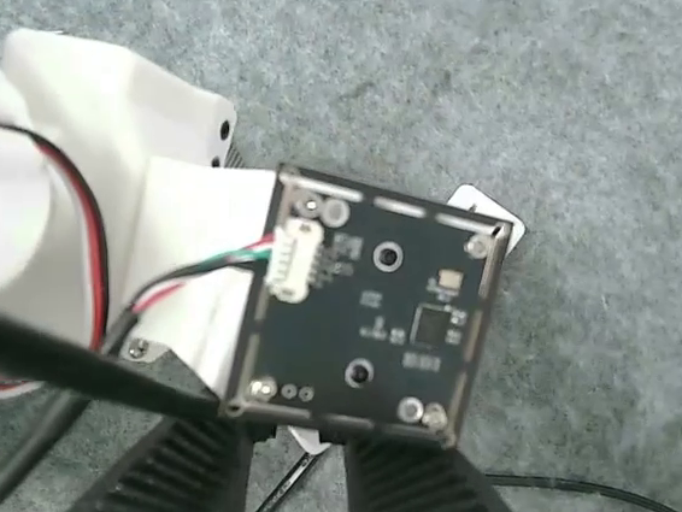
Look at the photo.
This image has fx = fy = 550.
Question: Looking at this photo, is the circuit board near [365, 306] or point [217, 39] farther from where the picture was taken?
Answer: The farther one is point [217, 39].

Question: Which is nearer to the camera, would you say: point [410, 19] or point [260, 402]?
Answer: It looks like point [260, 402] is nearer.

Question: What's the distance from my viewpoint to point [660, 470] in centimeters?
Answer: Roughly 21 cm from the viewpoint.

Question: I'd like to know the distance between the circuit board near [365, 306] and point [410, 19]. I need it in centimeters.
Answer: Around 18 cm, point to point.

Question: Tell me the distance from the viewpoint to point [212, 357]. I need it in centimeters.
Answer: Its depth is about 9 cm.

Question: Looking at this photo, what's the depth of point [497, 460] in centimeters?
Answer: Roughly 21 cm.

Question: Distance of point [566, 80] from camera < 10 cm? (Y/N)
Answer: N

